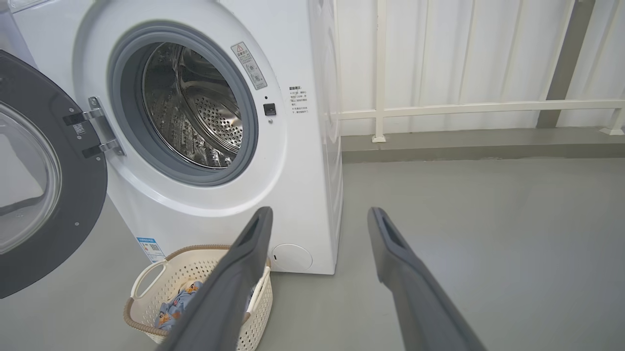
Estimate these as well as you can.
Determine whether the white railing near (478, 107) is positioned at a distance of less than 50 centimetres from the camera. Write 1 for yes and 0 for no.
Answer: 0
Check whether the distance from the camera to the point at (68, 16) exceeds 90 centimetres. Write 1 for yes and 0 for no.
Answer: 0
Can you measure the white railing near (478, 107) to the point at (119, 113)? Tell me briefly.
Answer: They're about 136.6 centimetres apart.
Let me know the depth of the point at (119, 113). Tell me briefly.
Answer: Somewhere near 51.1 centimetres.
